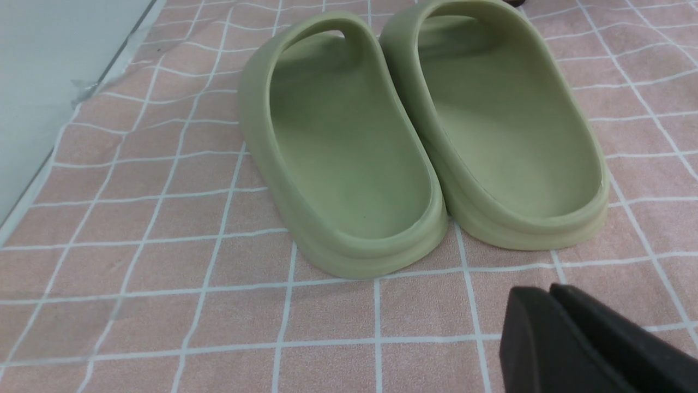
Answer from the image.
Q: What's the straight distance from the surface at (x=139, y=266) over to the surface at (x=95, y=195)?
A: 8.8 centimeters
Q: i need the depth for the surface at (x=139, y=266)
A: 30.0 centimeters
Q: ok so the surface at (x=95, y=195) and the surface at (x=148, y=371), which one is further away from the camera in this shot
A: the surface at (x=95, y=195)
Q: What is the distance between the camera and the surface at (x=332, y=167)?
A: 31.3 centimeters
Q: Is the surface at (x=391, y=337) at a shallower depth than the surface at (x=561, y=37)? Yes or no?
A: yes
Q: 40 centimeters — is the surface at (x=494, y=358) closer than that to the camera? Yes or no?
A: yes
